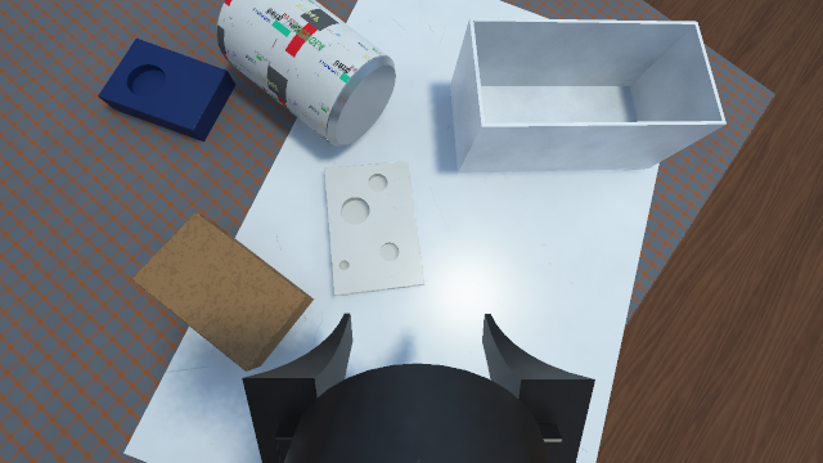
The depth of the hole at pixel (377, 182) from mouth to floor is 6 mm.
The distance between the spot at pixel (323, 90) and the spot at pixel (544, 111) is 191 mm.
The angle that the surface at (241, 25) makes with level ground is 37 deg.
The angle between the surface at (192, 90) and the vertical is 90 deg.
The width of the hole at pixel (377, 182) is 15 mm.
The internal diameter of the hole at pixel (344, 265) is 7 mm.
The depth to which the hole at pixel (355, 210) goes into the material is 7 mm.
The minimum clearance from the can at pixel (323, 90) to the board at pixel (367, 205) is 16 mm.
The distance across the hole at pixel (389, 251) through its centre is 14 mm.
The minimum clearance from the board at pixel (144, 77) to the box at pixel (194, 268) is 69 mm.
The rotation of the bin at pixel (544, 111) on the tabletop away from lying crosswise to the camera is 3 deg.
